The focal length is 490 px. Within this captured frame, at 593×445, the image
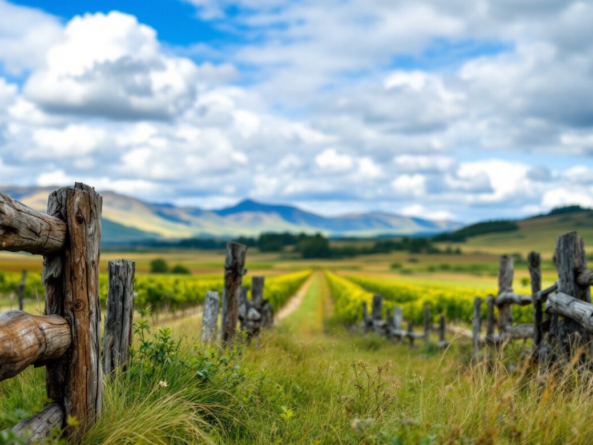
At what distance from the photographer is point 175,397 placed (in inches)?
156

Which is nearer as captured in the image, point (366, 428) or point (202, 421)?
point (366, 428)

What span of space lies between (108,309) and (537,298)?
6.26 m

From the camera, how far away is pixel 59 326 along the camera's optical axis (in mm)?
3331

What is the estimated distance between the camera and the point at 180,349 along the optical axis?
16.3 ft

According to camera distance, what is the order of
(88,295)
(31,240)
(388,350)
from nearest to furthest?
(31,240) < (88,295) < (388,350)

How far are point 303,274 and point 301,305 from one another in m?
36.6

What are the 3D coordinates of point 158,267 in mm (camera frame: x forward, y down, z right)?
(75047, 6840, -21093)

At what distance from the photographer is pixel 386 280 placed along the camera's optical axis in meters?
50.6

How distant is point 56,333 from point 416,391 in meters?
3.75

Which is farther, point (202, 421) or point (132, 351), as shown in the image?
point (132, 351)

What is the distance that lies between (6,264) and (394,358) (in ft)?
207

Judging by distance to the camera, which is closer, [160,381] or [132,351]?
[160,381]

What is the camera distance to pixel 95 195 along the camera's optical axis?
3.75 m

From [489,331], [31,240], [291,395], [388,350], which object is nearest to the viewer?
[31,240]

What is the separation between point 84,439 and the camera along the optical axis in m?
3.39

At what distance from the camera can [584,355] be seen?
5936 mm

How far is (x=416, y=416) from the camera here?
3.86 meters

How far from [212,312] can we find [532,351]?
17.3ft

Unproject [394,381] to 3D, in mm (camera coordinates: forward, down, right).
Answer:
(6204, 1999, 1228)

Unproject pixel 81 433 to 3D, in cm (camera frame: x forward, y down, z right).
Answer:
(345, 149, -152)

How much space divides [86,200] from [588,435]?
4.02 metres

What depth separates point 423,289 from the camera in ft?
109
